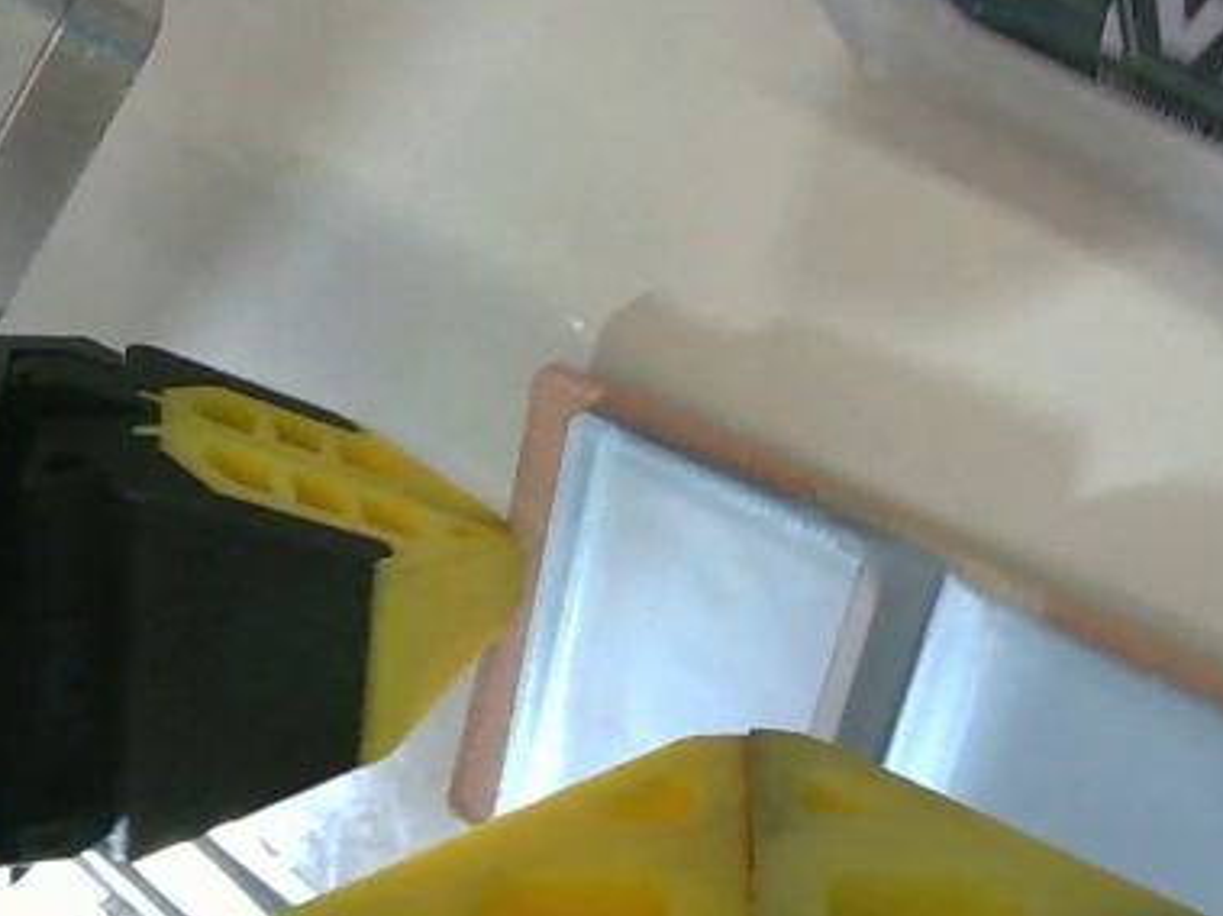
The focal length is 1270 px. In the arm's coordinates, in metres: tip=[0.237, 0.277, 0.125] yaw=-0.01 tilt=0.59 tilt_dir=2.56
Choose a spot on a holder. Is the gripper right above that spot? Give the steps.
Holder: at (995, 704)
Going straight down, the gripper lands at: (1110, 471)
Gap right in the picture ≈ -0.014 m
Gap up in the picture ≈ -0.036 m
Picture right, in the arm's axes = (cos(yaw), sin(yaw)) = (cos(-0.01), sin(-0.01)) = (1.000, -0.010)
Picture up, in the arm's axes = (-sin(yaw), cos(yaw)) = (0.010, 1.000)
Move = gap right × picture right + gap up × picture up = -0.014 × (1.000, -0.010) + (-0.036) × (0.010, 1.000) = (-0.014, -0.036) m
Goal = tip + move = (0.237, 0.277) + (-0.014, -0.036) = (0.223, 0.241) m
Distance to move = √((-0.014)² + (-0.036)²) = 0.039 m
Lined up (within 0.02 m)? 0.039 ≥ 0.02, so no
